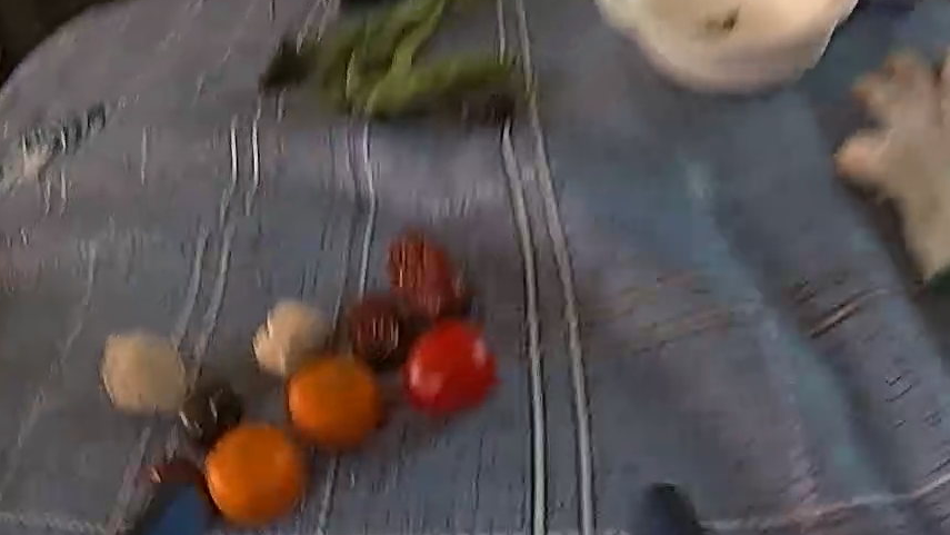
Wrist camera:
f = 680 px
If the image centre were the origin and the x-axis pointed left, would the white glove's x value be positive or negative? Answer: negative
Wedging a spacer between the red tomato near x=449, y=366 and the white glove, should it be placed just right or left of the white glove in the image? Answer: left
